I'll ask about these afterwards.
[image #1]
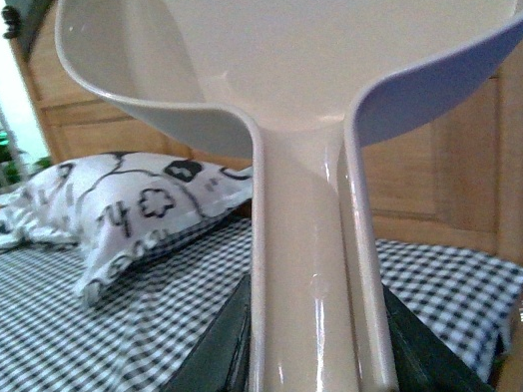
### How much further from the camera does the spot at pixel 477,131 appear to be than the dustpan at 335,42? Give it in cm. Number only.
36.8

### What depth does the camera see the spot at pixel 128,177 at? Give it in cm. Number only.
78.7

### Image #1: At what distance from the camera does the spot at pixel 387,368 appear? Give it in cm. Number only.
7.3

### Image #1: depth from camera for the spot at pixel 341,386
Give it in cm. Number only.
7.8

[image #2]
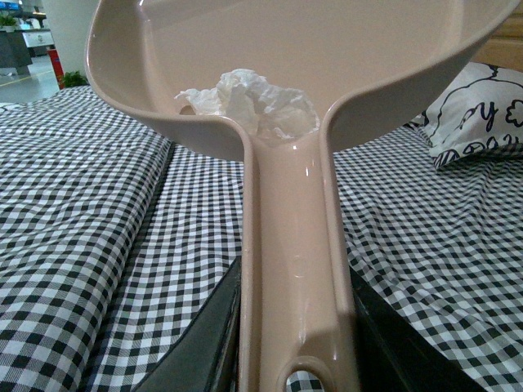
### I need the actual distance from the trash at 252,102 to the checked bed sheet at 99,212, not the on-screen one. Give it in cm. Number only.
41.8

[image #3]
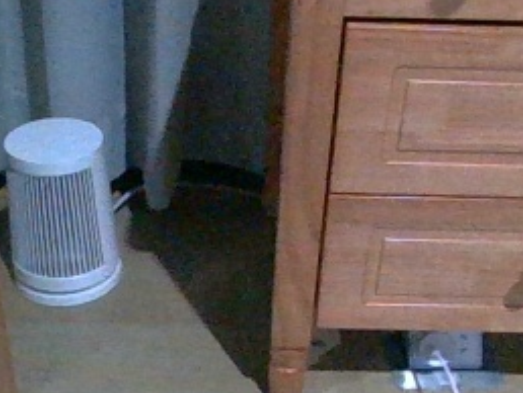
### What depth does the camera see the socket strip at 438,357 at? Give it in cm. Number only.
86.8

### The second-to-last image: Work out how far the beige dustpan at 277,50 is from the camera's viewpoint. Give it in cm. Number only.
19.9

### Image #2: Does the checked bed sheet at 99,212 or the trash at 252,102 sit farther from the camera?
checked bed sheet

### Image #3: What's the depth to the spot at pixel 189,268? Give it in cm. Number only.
102.3

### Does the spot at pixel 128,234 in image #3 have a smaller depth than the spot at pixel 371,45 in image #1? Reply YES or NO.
NO

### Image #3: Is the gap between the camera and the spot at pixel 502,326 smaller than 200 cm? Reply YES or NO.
YES

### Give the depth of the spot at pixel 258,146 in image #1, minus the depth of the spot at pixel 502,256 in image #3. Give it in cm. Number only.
-61.9

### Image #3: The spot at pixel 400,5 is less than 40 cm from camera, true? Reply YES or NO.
NO

